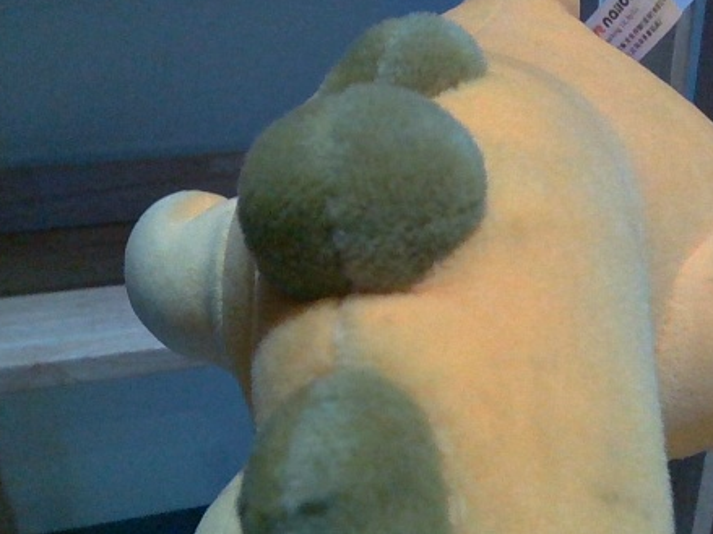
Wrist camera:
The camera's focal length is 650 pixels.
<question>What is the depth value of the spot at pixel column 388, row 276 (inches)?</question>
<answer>2.5 inches</answer>
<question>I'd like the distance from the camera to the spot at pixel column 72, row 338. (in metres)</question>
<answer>0.388 metres</answer>
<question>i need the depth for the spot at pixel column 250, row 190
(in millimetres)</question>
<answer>65 millimetres</answer>
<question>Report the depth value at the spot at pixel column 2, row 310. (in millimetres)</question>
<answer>442 millimetres</answer>
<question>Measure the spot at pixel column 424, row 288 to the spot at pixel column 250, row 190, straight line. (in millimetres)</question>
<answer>20 millimetres</answer>
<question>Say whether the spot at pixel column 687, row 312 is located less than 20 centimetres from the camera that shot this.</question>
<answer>yes</answer>
